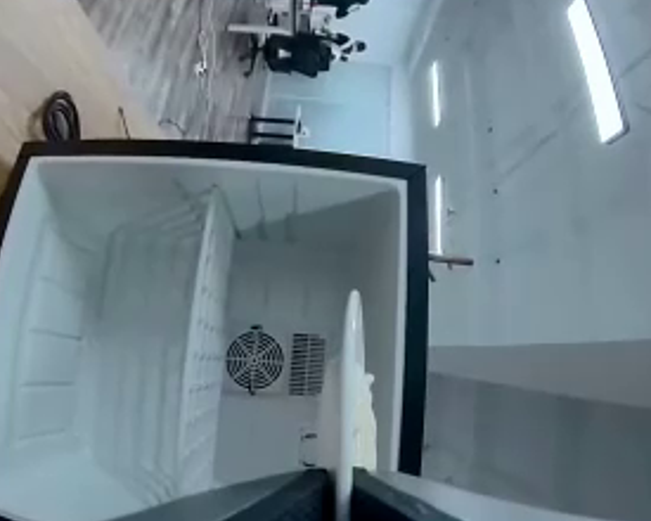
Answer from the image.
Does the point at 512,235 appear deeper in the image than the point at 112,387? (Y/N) Y
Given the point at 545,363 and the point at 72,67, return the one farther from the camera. Ranking the point at 545,363 and the point at 72,67 by depth, the farther comes out as the point at 545,363.
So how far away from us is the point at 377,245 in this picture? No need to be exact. The range from the camera to the point at 377,245 is 0.4 metres.
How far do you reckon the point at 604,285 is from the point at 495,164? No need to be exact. The distance of the point at 604,285 from the point at 495,164 is about 2.4 metres.
